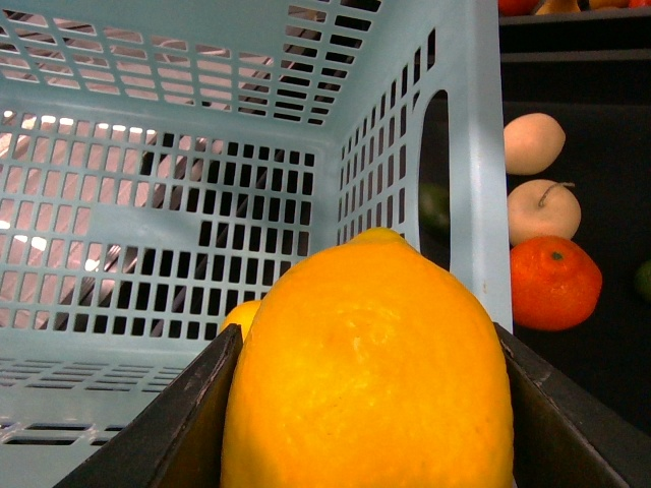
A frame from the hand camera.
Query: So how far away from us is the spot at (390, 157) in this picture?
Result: ~0.261m
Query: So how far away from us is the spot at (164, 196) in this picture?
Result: ~0.321m
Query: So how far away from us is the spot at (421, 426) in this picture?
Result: ~0.063m
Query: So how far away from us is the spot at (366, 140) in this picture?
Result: ~0.301m
